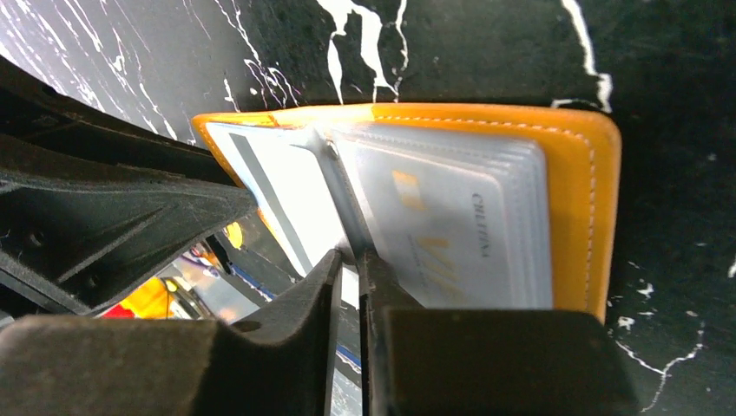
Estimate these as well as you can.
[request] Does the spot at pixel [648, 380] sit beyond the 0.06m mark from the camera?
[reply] yes
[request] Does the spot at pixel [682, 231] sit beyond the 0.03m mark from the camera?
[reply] yes
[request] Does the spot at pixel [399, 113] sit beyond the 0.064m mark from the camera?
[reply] yes
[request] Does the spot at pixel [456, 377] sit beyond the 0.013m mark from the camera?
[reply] yes
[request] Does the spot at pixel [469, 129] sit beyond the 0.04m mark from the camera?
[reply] yes
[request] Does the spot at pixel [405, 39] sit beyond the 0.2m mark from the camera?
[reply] no
